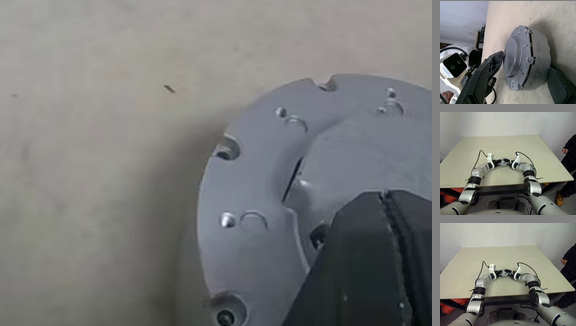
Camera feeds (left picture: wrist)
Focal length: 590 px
* **proximity winner pixel (x=143, y=6) vs pixel (x=109, y=127):** pixel (x=109, y=127)
* **proximity winner pixel (x=221, y=187) vs pixel (x=137, y=214):** pixel (x=221, y=187)
* **proximity winner pixel (x=197, y=262) vs pixel (x=158, y=292):** pixel (x=197, y=262)
* **camera depth of pixel (x=51, y=262) (centimeters):** 13
